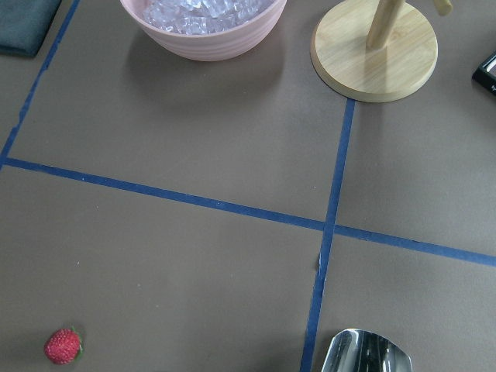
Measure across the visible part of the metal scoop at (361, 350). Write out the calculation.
Actual span ≈ 6.7 cm
Opposite edges: (328, 350), (401, 350)
Span in the image = 401 − 328 = 73 px
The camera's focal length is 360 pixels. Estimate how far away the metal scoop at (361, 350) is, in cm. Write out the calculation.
Distance from the camera = focal length × actual span ÷ span in the image = 360 × 6.7 ÷ 73 = 33.0 cm
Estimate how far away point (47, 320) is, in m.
0.375
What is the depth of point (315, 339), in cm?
35.2
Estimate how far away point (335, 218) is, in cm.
38.7
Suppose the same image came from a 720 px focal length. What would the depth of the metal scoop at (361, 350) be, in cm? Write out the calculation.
Distance from the camera = focal length × actual span ÷ span in the image = 720 × 6.7 ÷ 73 = 66.1 cm
